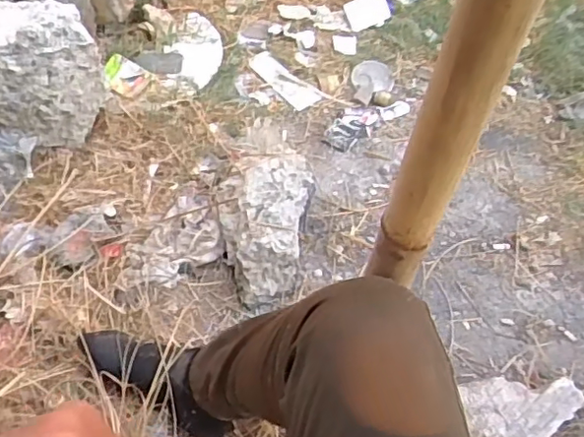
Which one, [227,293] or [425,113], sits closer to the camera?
[425,113]

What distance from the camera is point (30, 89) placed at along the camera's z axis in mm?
1003

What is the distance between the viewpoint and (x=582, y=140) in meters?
1.16

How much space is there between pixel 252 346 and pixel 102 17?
937 millimetres

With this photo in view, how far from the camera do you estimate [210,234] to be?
1014 millimetres

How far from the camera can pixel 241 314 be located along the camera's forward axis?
95.2cm

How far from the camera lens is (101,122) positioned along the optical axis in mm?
1151

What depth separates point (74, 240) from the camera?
0.98 meters

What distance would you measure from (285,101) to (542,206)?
1.785 feet

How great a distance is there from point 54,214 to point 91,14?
49.6cm

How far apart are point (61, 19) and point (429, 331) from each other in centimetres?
85.1

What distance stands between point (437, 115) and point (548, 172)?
864 mm

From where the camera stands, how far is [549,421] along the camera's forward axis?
0.81 meters

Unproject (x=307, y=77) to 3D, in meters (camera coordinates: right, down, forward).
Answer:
(0.034, -0.308, 1.297)

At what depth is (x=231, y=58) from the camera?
51.17 inches

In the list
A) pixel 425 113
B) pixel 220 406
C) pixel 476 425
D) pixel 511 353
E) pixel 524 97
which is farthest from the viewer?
pixel 524 97

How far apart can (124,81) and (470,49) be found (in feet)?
3.31

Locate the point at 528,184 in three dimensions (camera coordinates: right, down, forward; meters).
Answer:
(0.446, -0.064, 1.140)

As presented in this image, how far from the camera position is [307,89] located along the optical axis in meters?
1.28

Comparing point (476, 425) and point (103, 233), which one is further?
point (103, 233)

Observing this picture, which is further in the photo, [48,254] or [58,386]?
[48,254]

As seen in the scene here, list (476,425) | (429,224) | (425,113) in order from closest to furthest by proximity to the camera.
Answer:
(425,113)
(429,224)
(476,425)

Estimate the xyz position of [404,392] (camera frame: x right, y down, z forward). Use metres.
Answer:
(0.078, 0.120, 0.410)
